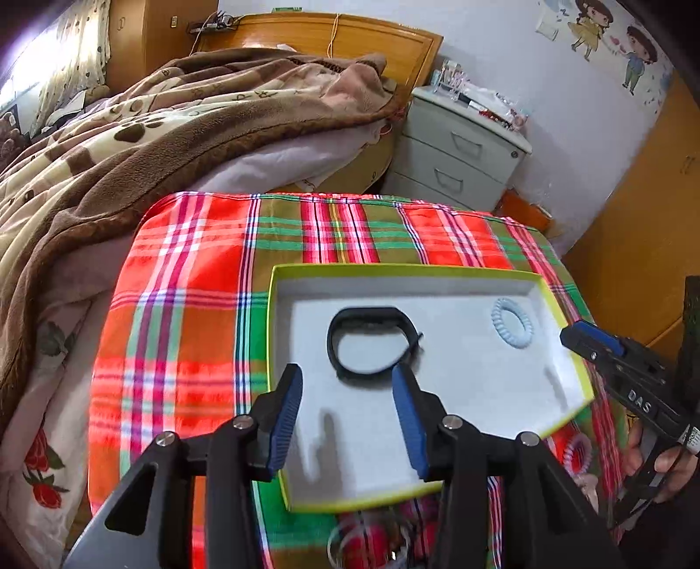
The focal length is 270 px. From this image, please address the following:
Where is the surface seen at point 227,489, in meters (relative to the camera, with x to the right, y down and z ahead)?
(-0.029, 0.046, 0.049)

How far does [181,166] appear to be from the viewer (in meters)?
0.296

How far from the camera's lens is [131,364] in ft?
0.456

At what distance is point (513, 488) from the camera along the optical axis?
5.2 centimetres

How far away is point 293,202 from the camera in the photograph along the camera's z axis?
0.262 metres

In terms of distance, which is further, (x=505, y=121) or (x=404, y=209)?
(x=505, y=121)

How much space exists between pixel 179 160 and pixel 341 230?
272 millimetres

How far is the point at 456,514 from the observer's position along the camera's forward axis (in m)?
0.042

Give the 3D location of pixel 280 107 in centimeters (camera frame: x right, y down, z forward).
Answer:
(-12.5, -37.0, 40.6)

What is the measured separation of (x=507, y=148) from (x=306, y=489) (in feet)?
2.945

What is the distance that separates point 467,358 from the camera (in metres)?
0.200

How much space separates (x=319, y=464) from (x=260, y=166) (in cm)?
40.3

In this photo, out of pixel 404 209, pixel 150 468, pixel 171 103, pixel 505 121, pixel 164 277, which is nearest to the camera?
pixel 150 468

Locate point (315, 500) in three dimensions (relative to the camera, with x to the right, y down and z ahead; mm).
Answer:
(-18, 116, 125)

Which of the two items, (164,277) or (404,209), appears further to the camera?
(404,209)

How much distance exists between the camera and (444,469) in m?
0.063

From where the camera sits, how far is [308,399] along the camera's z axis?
0.161 m

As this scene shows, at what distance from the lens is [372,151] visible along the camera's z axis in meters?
0.701

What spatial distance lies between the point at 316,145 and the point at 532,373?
490 mm

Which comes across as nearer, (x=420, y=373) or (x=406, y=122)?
(x=420, y=373)

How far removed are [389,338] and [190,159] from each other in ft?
1.189

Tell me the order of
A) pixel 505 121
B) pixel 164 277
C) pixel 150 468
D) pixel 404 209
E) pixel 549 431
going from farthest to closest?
1. pixel 505 121
2. pixel 404 209
3. pixel 164 277
4. pixel 549 431
5. pixel 150 468

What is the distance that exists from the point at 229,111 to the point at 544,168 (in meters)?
1.281
